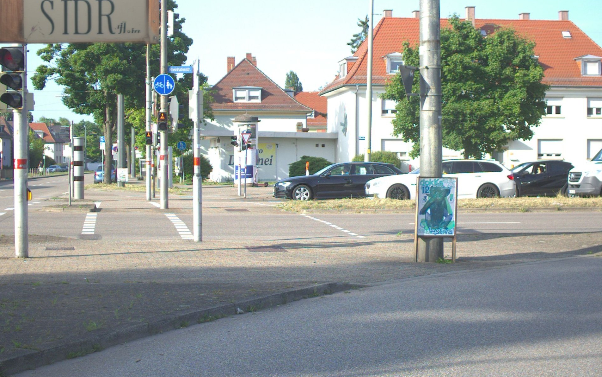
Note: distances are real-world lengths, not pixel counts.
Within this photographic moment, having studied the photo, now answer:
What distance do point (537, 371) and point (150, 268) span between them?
7919 mm

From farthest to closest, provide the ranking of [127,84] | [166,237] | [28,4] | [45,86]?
[45,86] → [127,84] → [166,237] → [28,4]

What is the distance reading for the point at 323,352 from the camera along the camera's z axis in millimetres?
8744

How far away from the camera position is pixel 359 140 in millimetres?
71497

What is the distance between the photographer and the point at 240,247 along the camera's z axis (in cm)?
1859

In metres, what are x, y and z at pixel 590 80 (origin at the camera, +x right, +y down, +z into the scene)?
(19.45, -7.19, 72.85)

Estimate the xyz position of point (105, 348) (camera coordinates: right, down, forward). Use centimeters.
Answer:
(-153, 124, 848)

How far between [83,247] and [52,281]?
17.9ft

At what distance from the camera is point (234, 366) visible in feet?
26.3

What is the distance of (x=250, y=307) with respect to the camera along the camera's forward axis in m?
10.7

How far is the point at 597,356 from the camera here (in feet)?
28.7

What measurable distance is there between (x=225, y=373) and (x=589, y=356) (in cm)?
306

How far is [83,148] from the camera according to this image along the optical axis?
48.1m

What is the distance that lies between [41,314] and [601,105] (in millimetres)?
67845

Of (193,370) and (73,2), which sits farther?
(73,2)

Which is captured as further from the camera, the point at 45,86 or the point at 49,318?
the point at 45,86

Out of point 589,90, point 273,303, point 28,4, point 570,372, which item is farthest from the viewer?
point 589,90

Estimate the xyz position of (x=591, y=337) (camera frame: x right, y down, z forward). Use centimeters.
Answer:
(261, 133, 975)

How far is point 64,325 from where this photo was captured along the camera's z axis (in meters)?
9.14

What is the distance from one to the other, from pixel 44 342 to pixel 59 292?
3.30m

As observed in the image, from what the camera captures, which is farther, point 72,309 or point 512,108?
point 512,108

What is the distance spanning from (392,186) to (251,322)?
2438 cm

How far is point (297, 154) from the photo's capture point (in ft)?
252
